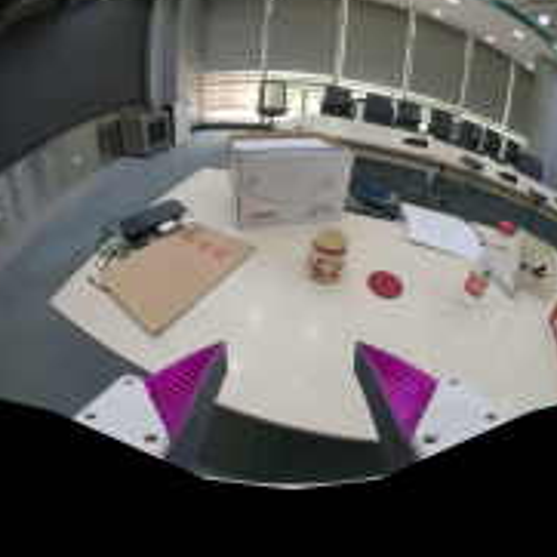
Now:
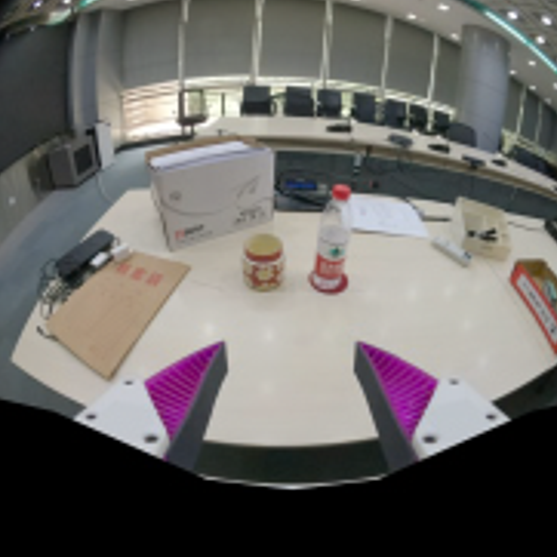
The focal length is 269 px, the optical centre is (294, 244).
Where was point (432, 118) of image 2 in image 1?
[504, 146]
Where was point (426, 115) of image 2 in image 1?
[499, 142]
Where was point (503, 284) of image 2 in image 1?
[542, 322]
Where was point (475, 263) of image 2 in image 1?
[522, 296]
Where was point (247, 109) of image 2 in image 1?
[327, 109]
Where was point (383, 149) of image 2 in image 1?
[455, 169]
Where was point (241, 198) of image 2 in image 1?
[316, 193]
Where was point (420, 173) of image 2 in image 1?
[487, 200]
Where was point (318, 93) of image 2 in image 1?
[398, 104]
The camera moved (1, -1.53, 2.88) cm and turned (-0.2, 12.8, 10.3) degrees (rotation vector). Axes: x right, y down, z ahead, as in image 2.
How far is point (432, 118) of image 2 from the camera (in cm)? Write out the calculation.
Same point in image 1: (504, 146)
Lens distortion: too large to triangulate
Estimated depth ≈ 540.8 cm
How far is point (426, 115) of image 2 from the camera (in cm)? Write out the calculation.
Same point in image 1: (499, 142)
Lens distortion: too large to triangulate
Estimated depth ≈ 525.0 cm
